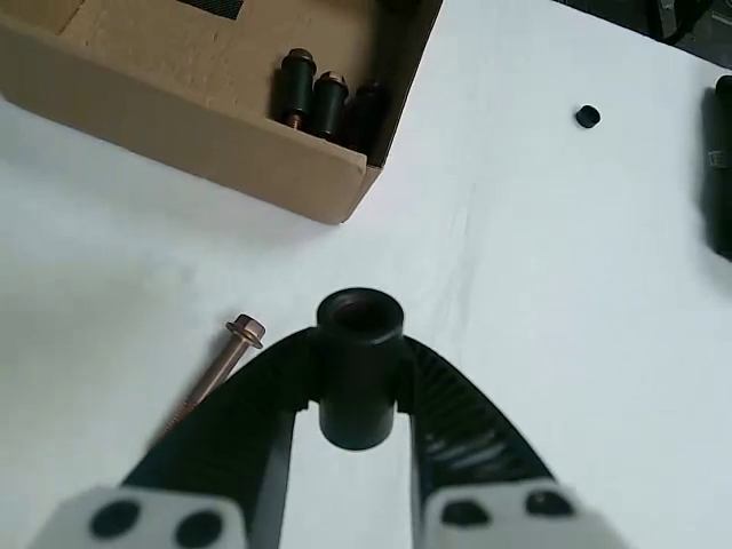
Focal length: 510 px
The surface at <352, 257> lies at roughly 283 millimetres from the camera.
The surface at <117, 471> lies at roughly 220 millimetres from the camera.
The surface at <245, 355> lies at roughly 248 millimetres from the camera.
